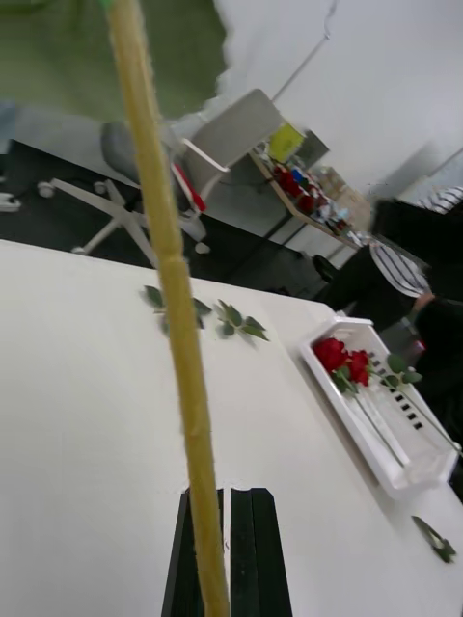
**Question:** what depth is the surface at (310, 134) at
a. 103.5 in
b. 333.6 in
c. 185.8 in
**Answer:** a

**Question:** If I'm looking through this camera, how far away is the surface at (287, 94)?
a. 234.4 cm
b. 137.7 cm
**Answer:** a

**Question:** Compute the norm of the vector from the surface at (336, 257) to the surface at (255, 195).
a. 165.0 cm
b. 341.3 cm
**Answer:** a

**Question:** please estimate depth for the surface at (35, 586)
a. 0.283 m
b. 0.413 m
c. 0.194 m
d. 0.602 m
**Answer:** a

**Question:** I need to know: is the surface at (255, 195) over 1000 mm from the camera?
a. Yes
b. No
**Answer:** a

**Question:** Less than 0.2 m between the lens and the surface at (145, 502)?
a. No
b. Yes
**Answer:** a

